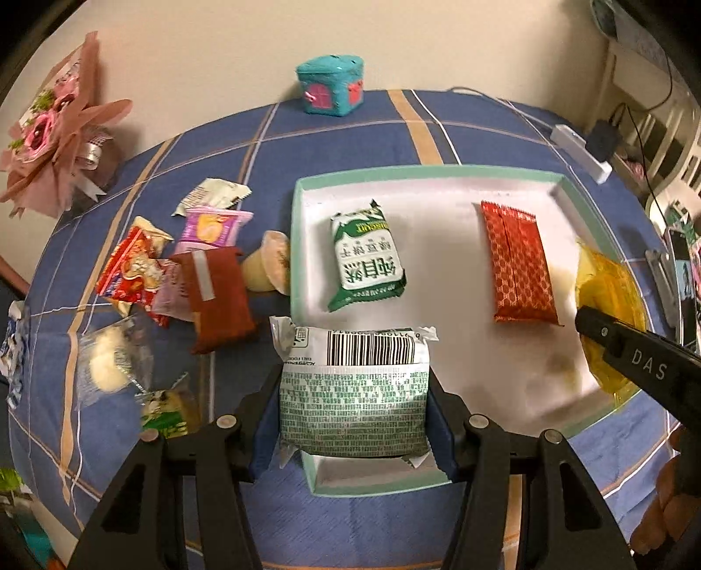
<question>How much farther from the camera is the teal box near <331, 85> than pixel <401, 358>? No need to be exact. Tell me briefly.</question>
<answer>Estimated 7 in.</answer>
<question>In this picture, how far from the camera is the green packet near <368, 258>? No need to be exact. Tell me briefly.</question>
<answer>Depth: 7 in.</answer>
<question>Estimate the camera's range to the green-and-white packet near <354, 394>. No need to be exact. Tell me briefly.</question>
<answer>Approximately 4 in.</answer>
<question>I want to know how far the white tray near <302, 245> is from the camera. No need to be exact. Answer in a sentence.</question>
<answer>That's 8 in.</answer>
